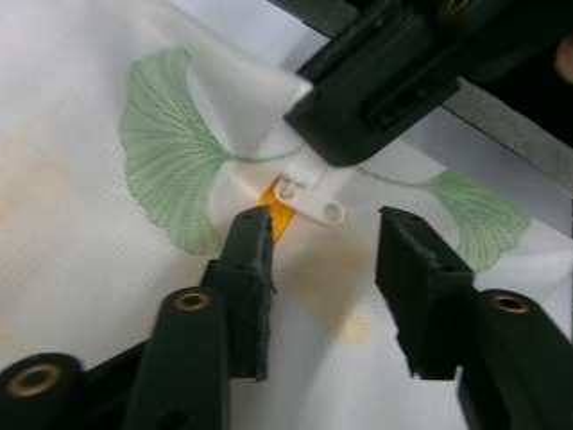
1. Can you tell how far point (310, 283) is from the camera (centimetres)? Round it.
I'd estimate 12 centimetres.
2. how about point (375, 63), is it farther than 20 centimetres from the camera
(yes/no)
no
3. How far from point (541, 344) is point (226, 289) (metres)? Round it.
Estimated: 0.05 metres.
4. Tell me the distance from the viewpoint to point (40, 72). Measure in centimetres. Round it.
I'd estimate 12 centimetres.
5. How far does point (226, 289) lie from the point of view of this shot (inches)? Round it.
It's roughly 3 inches from the lens.
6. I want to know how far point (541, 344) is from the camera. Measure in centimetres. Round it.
Roughly 5 centimetres from the viewpoint.
